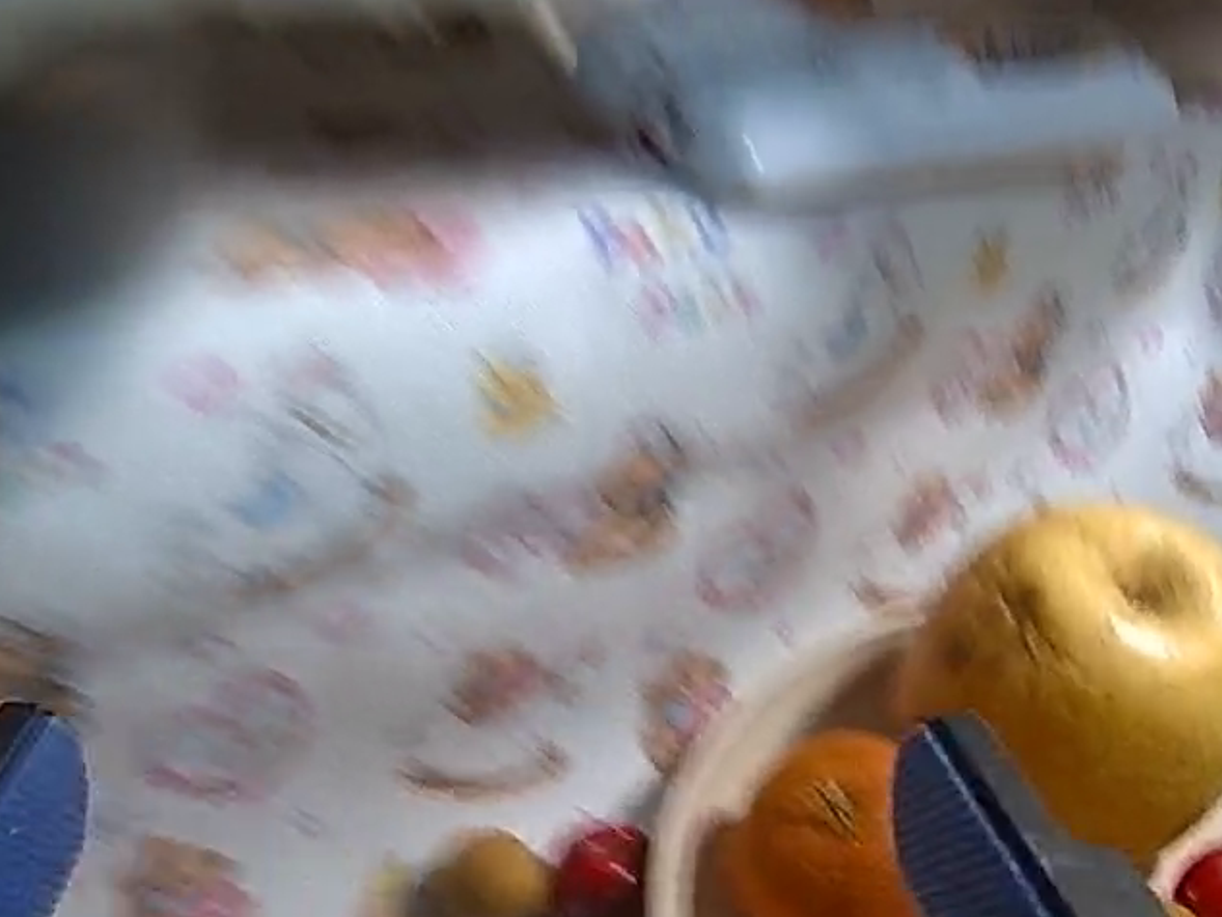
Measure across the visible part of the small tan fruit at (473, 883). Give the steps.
Physical size ≈ 2.6 cm
Edge pixels: (429, 883), (551, 883)
Size in pixels = 551 - 429 = 122 px
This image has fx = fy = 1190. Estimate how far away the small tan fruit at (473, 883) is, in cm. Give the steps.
Distance from the camera = focal length · physical size / size in pixels = 1190 · 2.6 / 122 = 25.4 cm
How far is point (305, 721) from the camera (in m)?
0.234
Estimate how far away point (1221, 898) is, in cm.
21.1
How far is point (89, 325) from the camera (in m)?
0.184
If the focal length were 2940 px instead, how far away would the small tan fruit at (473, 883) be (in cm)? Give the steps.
Distance from the camera = focal length · physical size / size in pixels = 2940 · 2.6 / 122 = 62.7 cm
